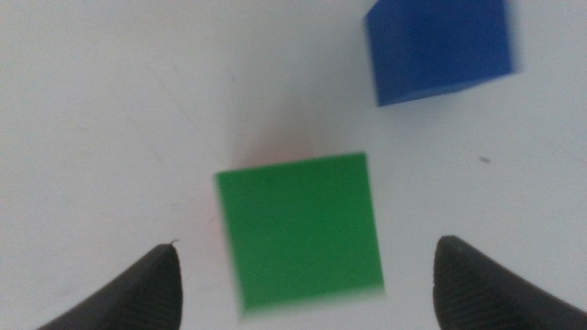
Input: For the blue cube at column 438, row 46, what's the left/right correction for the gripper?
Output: 6.0 centimetres right.
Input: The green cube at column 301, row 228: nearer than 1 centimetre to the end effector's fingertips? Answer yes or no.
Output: No.
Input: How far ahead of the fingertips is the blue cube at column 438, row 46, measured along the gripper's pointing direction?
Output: 9.2 centimetres.
